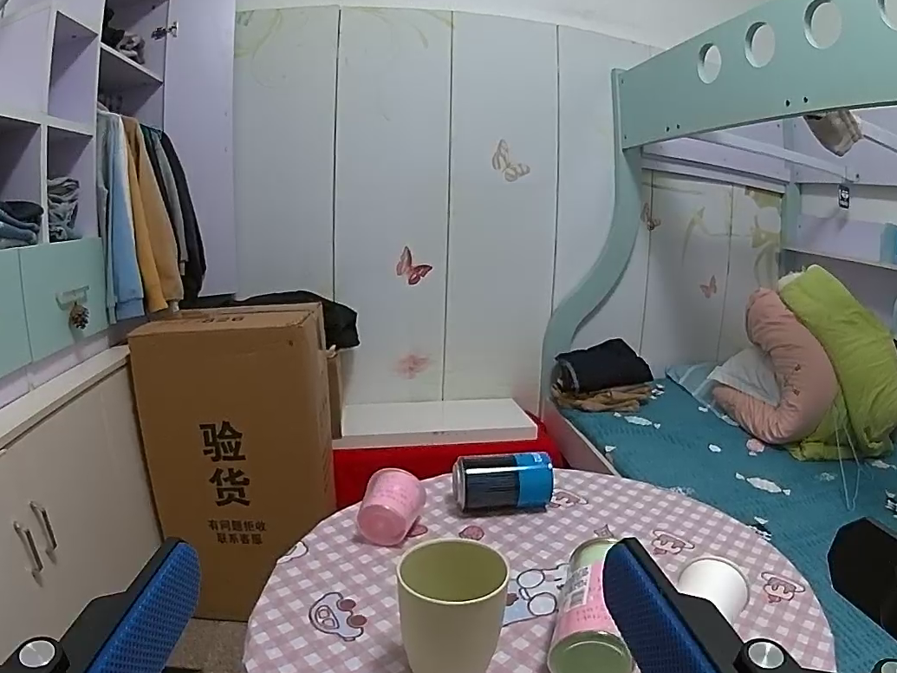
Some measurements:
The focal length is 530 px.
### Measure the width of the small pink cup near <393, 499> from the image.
6.3 cm.

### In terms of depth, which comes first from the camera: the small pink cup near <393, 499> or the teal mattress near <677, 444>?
The small pink cup.

